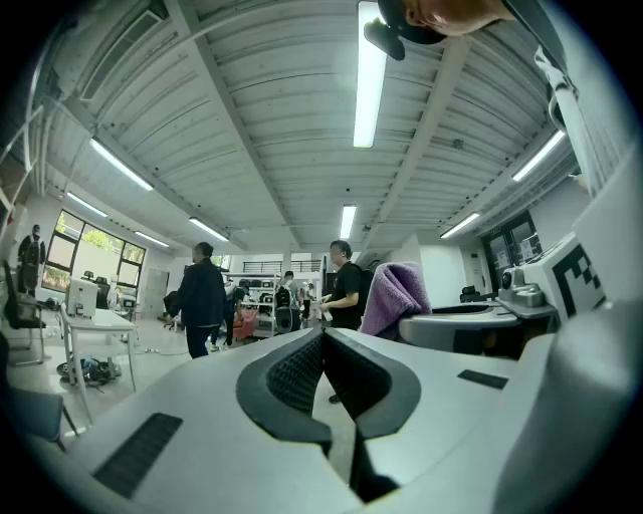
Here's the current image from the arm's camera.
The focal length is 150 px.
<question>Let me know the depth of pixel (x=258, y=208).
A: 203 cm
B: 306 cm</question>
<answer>B</answer>
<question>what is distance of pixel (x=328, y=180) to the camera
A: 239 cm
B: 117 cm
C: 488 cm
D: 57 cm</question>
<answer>A</answer>
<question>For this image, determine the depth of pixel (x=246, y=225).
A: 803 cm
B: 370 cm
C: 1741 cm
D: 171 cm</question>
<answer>B</answer>
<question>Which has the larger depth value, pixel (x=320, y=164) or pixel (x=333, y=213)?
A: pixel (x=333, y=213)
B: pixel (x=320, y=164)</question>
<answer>A</answer>
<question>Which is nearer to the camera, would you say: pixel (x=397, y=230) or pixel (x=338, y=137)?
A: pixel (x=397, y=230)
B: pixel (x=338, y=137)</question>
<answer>B</answer>
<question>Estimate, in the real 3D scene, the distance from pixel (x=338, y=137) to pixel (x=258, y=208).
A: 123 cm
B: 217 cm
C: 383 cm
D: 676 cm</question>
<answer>B</answer>
